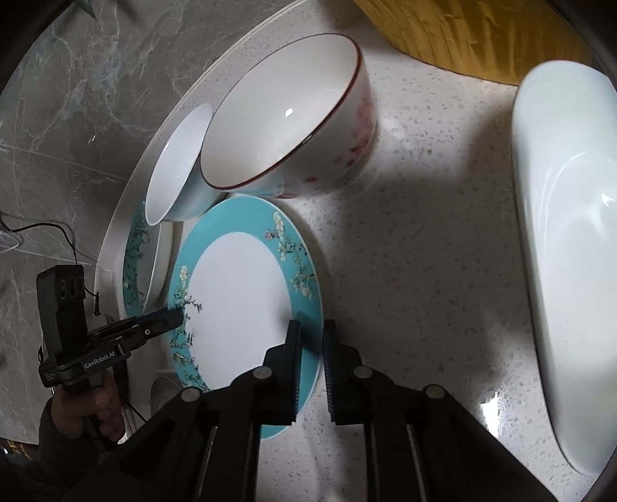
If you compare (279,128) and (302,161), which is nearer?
(302,161)

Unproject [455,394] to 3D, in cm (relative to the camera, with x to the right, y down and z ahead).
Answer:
(8.1, 7.0, 10.0)

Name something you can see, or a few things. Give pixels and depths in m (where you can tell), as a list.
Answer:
- red-flowered bowl (293, 116): 0.169 m
- plain white bowl (571, 251)

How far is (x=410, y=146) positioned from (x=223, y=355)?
21.6 centimetres

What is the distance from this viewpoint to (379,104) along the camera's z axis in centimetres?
14.6

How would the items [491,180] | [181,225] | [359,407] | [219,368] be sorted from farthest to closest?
1. [181,225]
2. [219,368]
3. [491,180]
4. [359,407]

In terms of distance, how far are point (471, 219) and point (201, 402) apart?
0.15 meters

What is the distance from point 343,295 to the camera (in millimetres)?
146

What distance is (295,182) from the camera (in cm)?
12.1

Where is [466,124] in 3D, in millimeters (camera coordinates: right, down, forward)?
(104, -96, 110)

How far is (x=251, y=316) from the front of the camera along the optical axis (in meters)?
0.17

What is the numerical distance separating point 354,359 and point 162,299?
290 mm

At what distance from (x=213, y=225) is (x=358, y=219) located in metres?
0.13

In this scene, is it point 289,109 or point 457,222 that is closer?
point 457,222

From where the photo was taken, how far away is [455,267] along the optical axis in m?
0.11

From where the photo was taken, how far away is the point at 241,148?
0.527ft

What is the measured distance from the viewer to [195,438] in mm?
52

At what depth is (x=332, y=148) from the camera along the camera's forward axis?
0.11 metres
